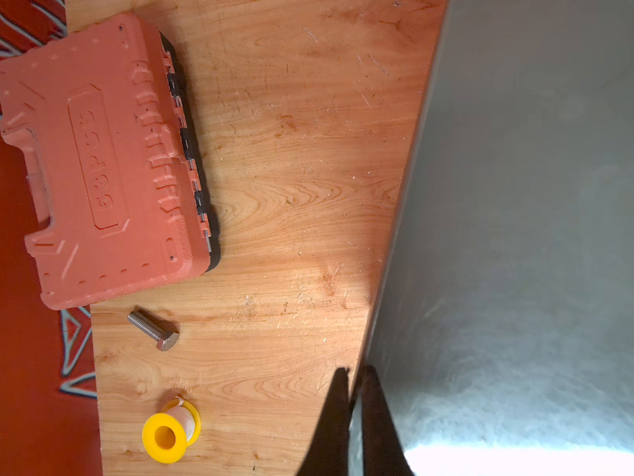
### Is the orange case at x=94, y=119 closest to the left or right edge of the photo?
left

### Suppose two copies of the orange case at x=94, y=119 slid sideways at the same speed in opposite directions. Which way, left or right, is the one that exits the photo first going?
left

